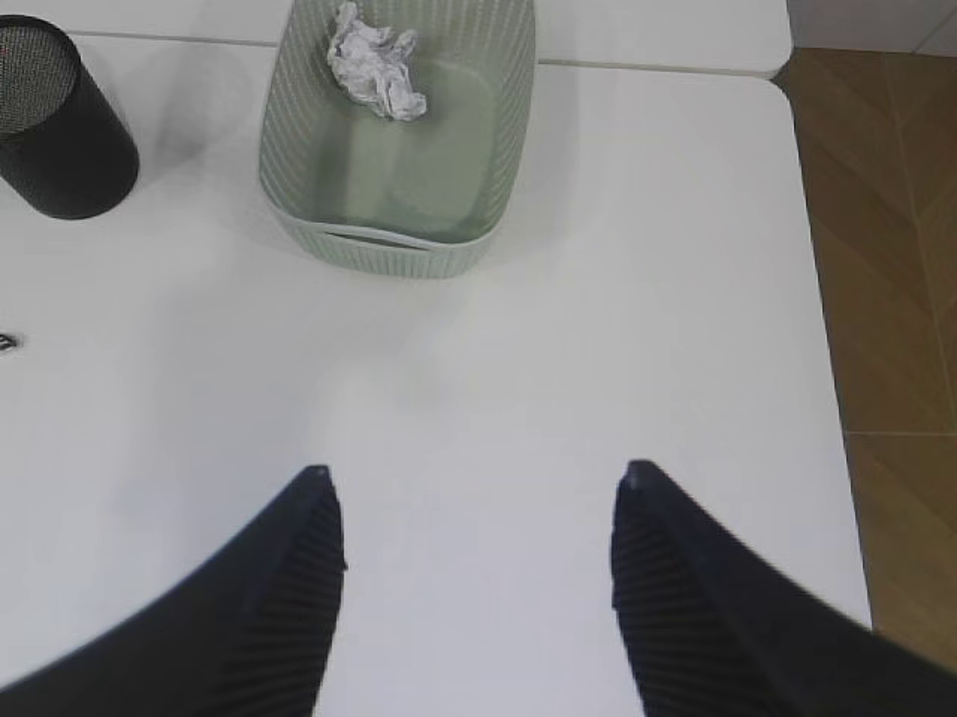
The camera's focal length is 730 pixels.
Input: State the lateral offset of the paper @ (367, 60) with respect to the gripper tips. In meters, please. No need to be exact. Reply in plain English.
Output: Taken left-right from the claw, the paper @ (367, 60) is located 0.06 m left.
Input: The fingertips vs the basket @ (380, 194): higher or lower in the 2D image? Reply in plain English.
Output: The fingertips are lower in the 2D image.
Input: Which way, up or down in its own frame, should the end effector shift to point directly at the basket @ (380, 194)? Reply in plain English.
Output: In gripper coordinates, the vertical direction toward the basket @ (380, 194) is down.
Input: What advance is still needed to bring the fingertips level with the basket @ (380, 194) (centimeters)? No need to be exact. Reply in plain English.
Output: The approach depth from the fingertips to the basket @ (380, 194) is about 42 cm.
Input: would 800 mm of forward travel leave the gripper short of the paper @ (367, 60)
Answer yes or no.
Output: no
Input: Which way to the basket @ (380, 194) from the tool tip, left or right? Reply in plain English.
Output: With the gripper as reference, the basket @ (380, 194) sits to the left.
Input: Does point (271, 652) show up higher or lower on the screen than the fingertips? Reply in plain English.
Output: In the image, point (271, 652) appears lower than the fingertips.
